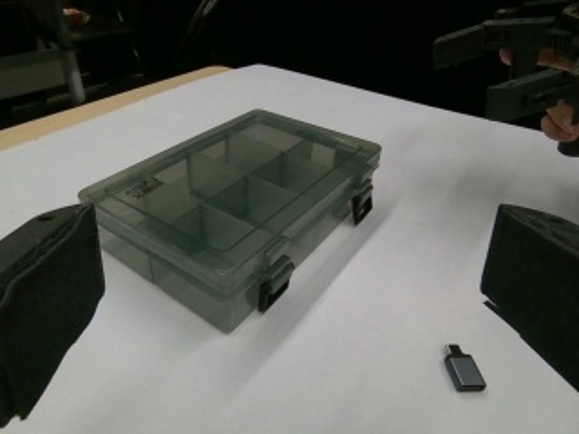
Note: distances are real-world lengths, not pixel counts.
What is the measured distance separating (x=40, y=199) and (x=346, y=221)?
25.6cm

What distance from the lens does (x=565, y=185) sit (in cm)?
40.6

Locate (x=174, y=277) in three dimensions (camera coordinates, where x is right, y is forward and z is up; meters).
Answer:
(-0.069, 0.230, -0.036)

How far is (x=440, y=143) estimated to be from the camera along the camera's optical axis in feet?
1.526

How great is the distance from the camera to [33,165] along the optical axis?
0.358 metres

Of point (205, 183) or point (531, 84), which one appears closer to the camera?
point (531, 84)

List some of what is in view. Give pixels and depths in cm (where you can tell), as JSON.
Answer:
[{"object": "box", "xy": [234, 205]}, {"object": "adapter", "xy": [464, 367], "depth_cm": 21.6}]

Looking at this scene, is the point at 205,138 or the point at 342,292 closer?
the point at 342,292

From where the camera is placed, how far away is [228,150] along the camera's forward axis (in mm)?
359

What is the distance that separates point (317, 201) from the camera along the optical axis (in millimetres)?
258

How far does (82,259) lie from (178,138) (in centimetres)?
36.5

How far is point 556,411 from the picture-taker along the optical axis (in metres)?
0.207

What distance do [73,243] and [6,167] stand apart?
0.357 meters

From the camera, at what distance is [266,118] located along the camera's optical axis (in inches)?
14.84

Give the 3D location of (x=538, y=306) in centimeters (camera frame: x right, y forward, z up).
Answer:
(5.0, 8.1, -1.8)

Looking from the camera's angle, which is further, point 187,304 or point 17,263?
point 187,304

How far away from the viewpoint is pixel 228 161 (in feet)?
1.198

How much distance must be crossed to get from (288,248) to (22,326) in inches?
7.19
